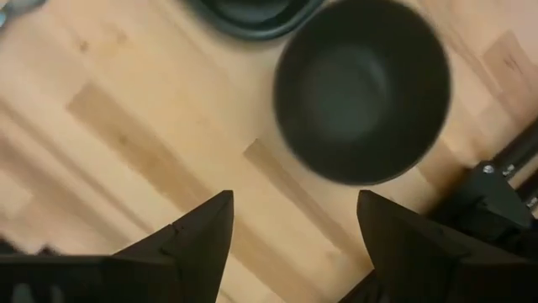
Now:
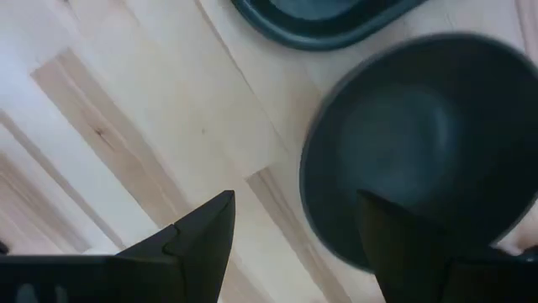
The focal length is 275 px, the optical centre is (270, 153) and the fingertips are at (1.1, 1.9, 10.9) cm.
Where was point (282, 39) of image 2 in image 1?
[245, 37]
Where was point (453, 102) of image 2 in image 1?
[380, 52]
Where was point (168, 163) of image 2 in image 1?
[179, 154]
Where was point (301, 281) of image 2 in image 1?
[310, 235]
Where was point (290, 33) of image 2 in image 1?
[250, 31]
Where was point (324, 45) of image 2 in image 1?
[275, 33]
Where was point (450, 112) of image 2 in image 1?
[381, 61]
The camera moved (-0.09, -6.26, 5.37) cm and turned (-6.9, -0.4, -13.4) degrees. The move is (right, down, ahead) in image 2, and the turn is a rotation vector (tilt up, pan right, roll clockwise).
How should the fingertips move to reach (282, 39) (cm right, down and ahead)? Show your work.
Match in image 1: (245, 37)
Lens distortion: small
Corrected for the turn = (245, 37) rotated by (6.9, 0.4, 13.4) degrees = (279, -7)
Parallax in y = -7 - 39 = -46 px
Pixels from centre = -7 - 153 = -160 px
Depth = (focal length × move down - pixels from centre × move ahead) / parallax = (275 × (-6.26) - (-160) × 5.37) / (-46) = (-1721.5 - (-859.2)) / (-46) = -862.3 / (-46) = 18.7 cm
Right of the camera = (x - centre x) × depth / focal length = (282 - 270) × 18.7 / 275 = 0.8 cm
Down from the camera = (y - centre y) × depth / focal length = (39 - 153) × 18.7 / 275 = -7.8 cm
Offset = (right, down, depth) - fingertips = (0.8, -7.8, 18.7) - (1.1, 1.9, 10.9) = (-0.3, -9.7, 7.8) cm
Between the fingers? no
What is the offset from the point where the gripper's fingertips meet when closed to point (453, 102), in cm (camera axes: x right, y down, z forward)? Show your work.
Match in image 1: (380, 52)
Lens distortion: small
Corrected for the turn = (380, 52) rotated by (6.9, 0.4, 13.4) degrees = (413, 43)
Parallax in y = 43 - 102 = -59 px
Pixels from centre = 43 - 153 = -110 px
Depth = (focal length × move down - pixels from centre × move ahead) / parallax = (275 × (-6.26) - (-110) × 5.37) / (-59) = (-1721.5 - (-590.7)) / (-59) = -1130.8 / (-59) = 19.2 cm
Right of the camera ≈ 13.0 cm
Down from the camera ≈ -3.6 cm
Offset = (right, down, depth) - fingertips = (13.0, -3.6, 19.2) - (1.1, 1.9, 10.9) = (11.9, -5.5, 8.3) cm
Between the fingers? no
